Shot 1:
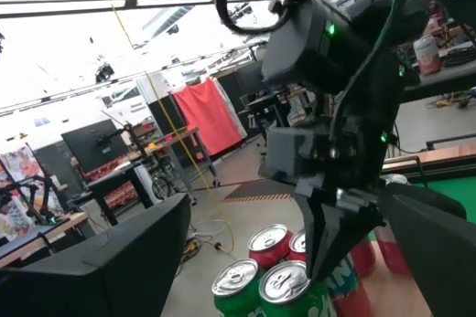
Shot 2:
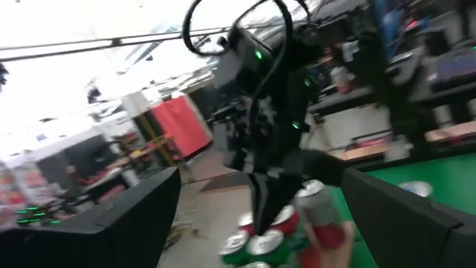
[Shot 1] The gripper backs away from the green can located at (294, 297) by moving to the left.
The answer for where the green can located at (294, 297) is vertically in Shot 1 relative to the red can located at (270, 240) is down.
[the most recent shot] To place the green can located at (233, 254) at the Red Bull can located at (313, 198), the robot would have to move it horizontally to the right in the image.
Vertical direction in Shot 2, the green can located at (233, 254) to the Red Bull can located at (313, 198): up.
